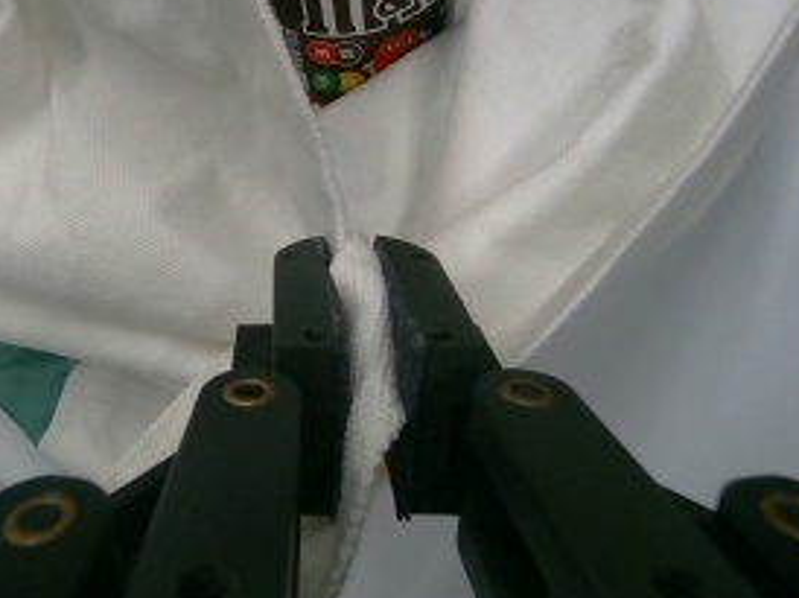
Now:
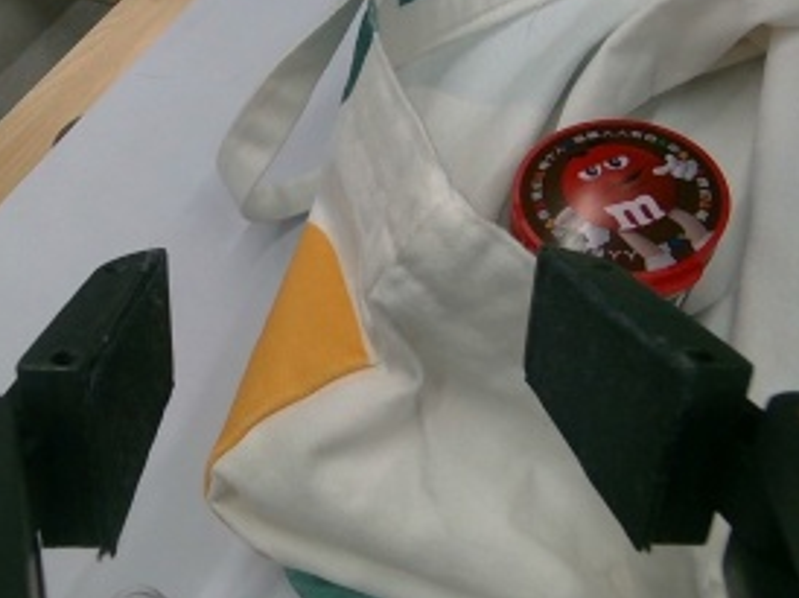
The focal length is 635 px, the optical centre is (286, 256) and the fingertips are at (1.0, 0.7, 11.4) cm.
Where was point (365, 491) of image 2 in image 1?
out of view
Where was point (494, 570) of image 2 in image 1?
[133, 277]
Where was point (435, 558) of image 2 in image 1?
[57, 271]
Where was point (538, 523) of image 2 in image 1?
[211, 228]
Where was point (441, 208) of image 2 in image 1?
out of view
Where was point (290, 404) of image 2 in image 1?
out of view
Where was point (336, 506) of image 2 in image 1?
out of view
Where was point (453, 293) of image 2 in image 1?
out of view
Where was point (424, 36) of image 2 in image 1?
out of view
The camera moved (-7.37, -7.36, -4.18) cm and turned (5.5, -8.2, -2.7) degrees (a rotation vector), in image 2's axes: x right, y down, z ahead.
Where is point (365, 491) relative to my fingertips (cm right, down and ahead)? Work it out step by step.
Same point in image 1: out of view, so can't triangulate
Depth ≈ 19.2 cm
Right of the camera = (x - centre x) × depth / focal length = (365 - 286) × 19.2 / 635 = 2.4 cm
Down from the camera = (y - centre y) × depth / focal length = (491 - 256) × 19.2 / 635 = 7.1 cm
From the fingertips = (right, down, depth) - fingertips = (2.4, 7.1, 19.2) - (1.0, 0.7, 11.4) = (1.4, 6.4, 7.8) cm
Between the fingers? no
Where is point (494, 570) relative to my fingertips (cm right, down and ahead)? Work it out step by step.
Same point in image 1: (133, 277)
Lens distortion: small
Corrected for the turn = (133, 277) rotated by (-5.5, 8.2, 2.7) degrees = (224, 332)
Parallax in x = 224 - 494 = -270 px
Pixels from centre = 224 - 286 = -62 px
Depth = (focal length × move right - pixels from centre × move ahead) / parallax = (635 × (-7.37) - (-62) × (-4.18)) / (-270) = (-4679.95 - 259.16) / (-270) = -4939.11 / (-270) = 18.3 cm
Right of the camera = (x - centre x) × depth / focal length = (494 - 286) × 18.3 / 635 = 6.0 cm
Down from the camera = (y - centre y) × depth / focal length = (570 - 256) × 18.3 / 635 = 9.0 cm
From the fingertips = (right, down, depth) - fingertips = (6.0, 9.0, 18.3) - (1.0, 0.7, 11.4) = (5.0, 8.3, 6.9) cm
Between the fingers? no
